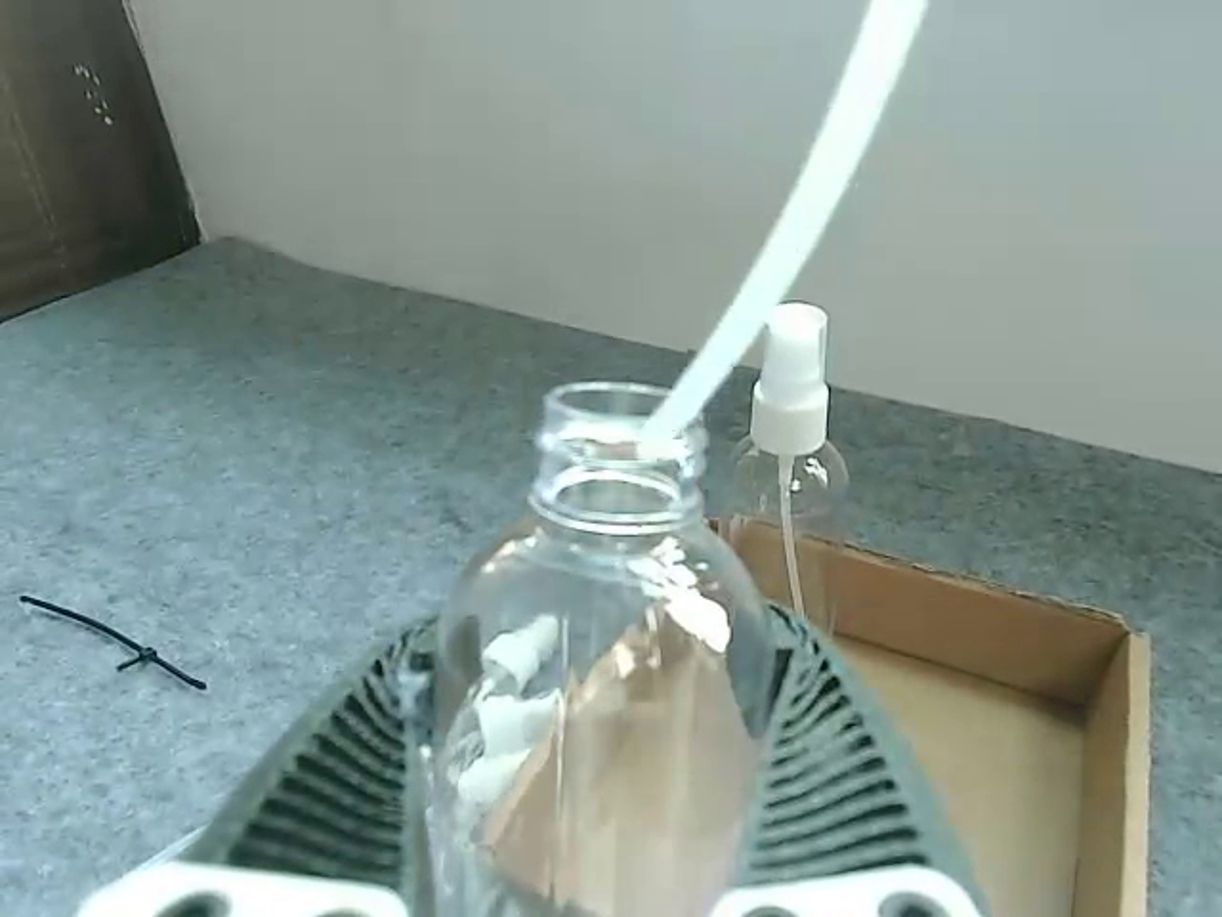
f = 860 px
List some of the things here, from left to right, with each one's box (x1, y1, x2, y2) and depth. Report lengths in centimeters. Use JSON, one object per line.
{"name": "clear spray bottle", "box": [724, 302, 848, 634], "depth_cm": 26.3}
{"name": "brown cardboard box", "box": [739, 527, 1151, 917], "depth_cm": 29.9}

